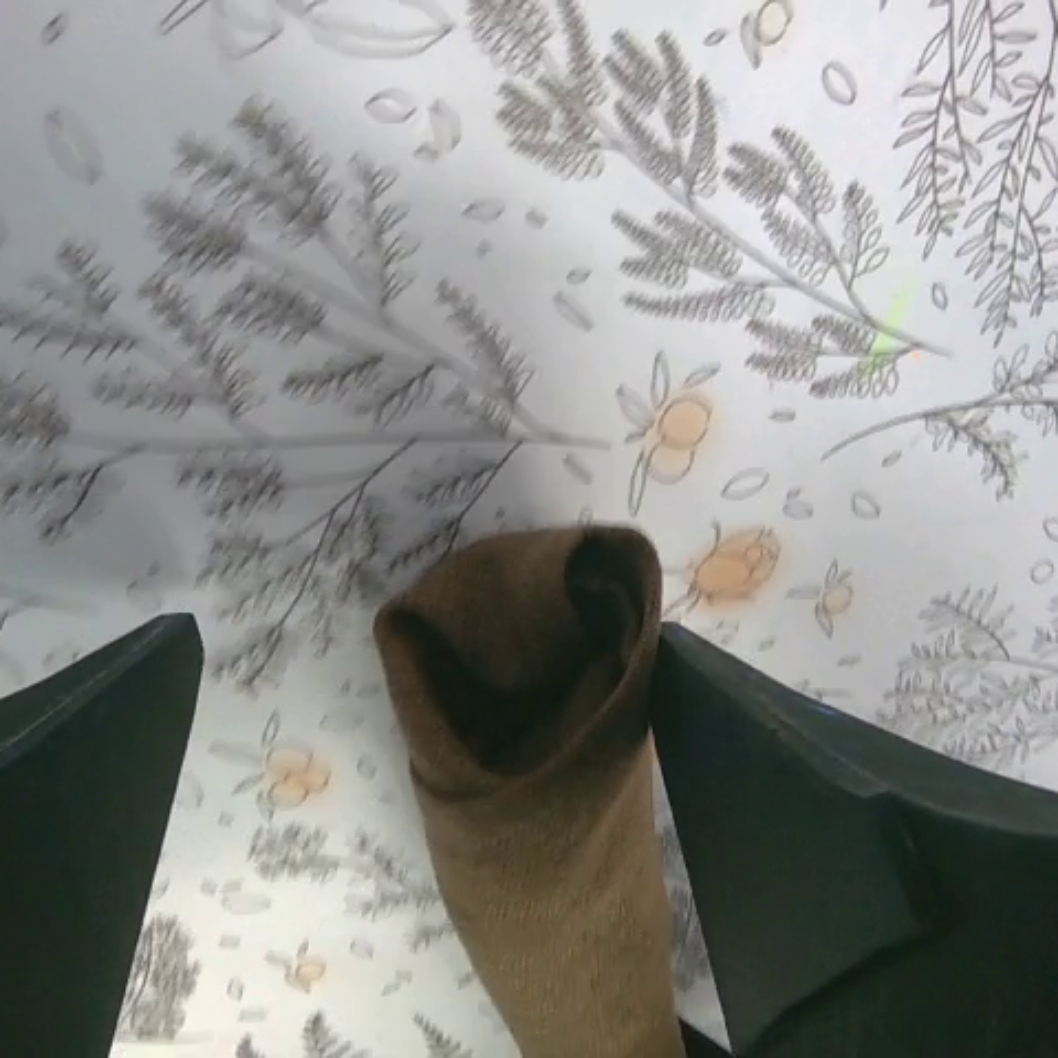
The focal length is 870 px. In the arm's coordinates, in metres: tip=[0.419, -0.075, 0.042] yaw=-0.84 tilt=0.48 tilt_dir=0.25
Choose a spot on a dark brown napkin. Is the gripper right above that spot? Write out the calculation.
Dark brown napkin: pixel (519, 649)
Going straight down, the gripper lands at: (391, 577)
Error right in the picture: about 0.023 m
Error up in the picture: about -0.011 m
Picture right, in the arm's axes = (cos(yaw), sin(yaw)) = (cos(-0.84), sin(-0.84)) = (0.667, -0.745)
Picture up, in the arm's axes = (-sin(yaw), cos(yaw)) = (0.745, 0.667)
Move = error right * picture right + error up * picture up = 0.023 * (0.667, -0.745) + (-0.011) * (0.745, 0.667) = (0.007, -0.024) m
New position = tip + move = (0.419, -0.075) + (0.007, -0.024) = (0.426, -0.099) m
Distance to move = sqrt(0.007^2 + (-0.024)^2) = 0.025 m
Lined up (within 0.02 m)? 0.025 >= 0.02, so no
